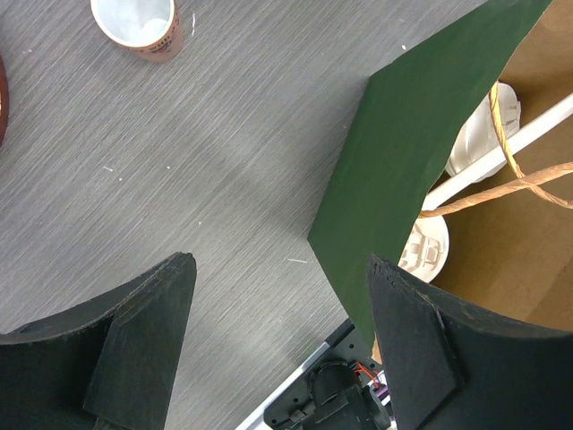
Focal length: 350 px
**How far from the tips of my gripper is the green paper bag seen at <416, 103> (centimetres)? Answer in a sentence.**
Measured from the fingertips, the green paper bag seen at <416, 103> is 14.8cm away.

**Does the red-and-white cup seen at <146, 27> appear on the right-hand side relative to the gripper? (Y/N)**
N

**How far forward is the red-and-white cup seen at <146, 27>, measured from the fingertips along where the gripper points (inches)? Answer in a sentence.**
Looking down the gripper's axis, the fingertips are behind the red-and-white cup seen at <146, 27> by 12.3in.

